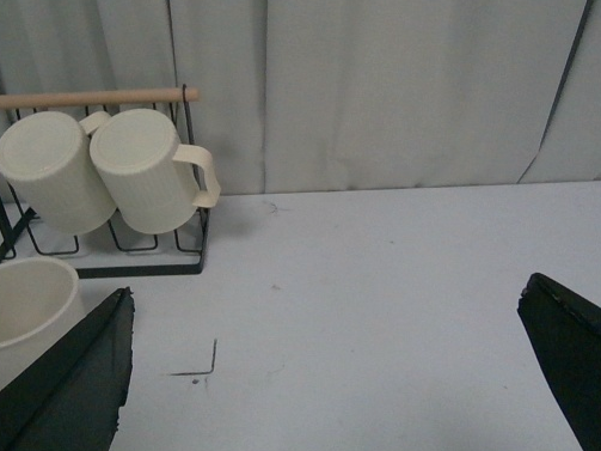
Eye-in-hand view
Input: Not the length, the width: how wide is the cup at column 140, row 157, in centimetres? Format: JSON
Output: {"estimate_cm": 8}
